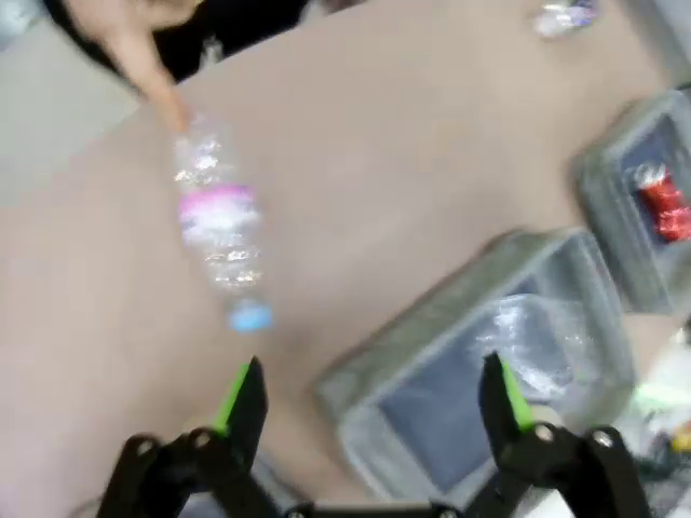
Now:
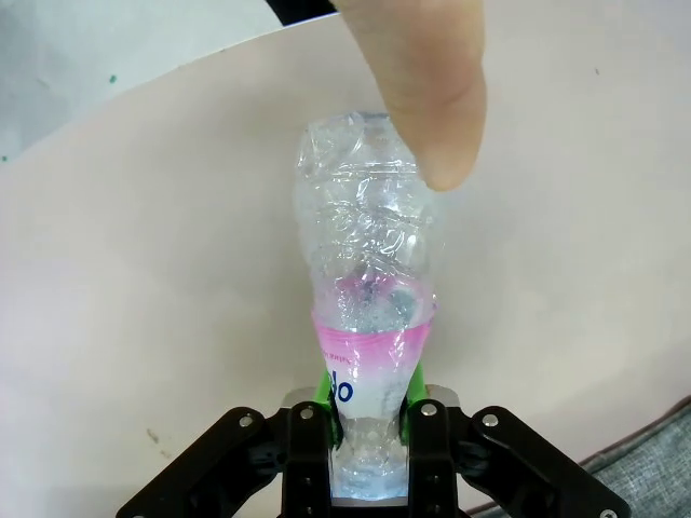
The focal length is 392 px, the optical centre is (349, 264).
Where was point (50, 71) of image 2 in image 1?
out of view
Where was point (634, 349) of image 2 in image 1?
[405, 207]
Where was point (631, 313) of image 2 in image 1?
[388, 185]
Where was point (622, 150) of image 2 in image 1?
[341, 101]
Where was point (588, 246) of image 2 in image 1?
[335, 155]
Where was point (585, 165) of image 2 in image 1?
[318, 116]
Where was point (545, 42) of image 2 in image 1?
[279, 67]
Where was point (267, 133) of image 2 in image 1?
[156, 150]
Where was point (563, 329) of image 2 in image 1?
[338, 204]
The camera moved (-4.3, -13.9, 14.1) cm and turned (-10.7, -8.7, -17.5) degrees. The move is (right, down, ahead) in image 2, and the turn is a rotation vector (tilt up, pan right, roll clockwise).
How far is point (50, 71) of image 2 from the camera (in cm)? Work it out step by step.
In image 1: out of view, so can't triangulate
Estimated depth ≈ 89.5 cm
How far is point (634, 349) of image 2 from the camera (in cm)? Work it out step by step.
In image 1: (405, 207)
Lens distortion: too large to triangulate
Estimated depth ≈ 18.4 cm
